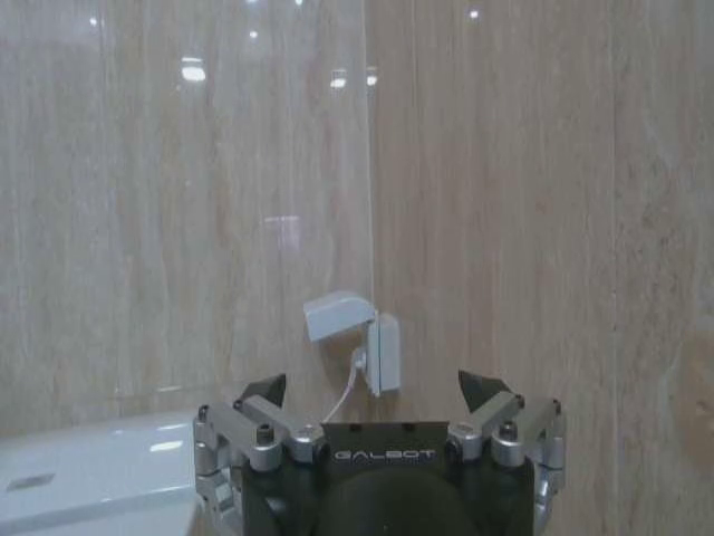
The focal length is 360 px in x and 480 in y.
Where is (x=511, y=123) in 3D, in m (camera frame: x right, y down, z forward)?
(0.112, -0.087, 0.269)

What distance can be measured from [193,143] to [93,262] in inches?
8.00

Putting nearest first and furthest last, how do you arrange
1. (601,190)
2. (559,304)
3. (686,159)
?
(686,159), (601,190), (559,304)

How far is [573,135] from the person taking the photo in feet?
0.693

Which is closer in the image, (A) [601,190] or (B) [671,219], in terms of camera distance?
(B) [671,219]

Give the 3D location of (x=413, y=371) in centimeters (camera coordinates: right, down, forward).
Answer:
(7.2, 9.7, 50.7)

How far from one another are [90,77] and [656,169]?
2.339 feet

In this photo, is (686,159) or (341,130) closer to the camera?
(686,159)

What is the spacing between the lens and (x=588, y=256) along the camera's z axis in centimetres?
20.4

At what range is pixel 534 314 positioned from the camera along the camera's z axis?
25.2cm

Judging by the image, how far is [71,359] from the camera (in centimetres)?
53.4

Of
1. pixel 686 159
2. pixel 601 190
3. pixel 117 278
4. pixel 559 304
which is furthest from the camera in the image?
pixel 117 278

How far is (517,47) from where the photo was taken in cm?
25.9

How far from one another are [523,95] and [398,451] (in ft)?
0.716

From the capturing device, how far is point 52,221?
1.750ft

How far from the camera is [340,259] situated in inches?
24.37

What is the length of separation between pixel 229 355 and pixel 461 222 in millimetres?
401

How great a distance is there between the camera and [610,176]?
0.189m

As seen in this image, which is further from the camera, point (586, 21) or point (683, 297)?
point (586, 21)

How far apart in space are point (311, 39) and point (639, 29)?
1.827ft

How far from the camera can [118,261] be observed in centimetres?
55.0

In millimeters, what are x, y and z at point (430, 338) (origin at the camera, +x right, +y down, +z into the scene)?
(84, 56, 444)

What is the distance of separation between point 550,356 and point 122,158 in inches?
24.49
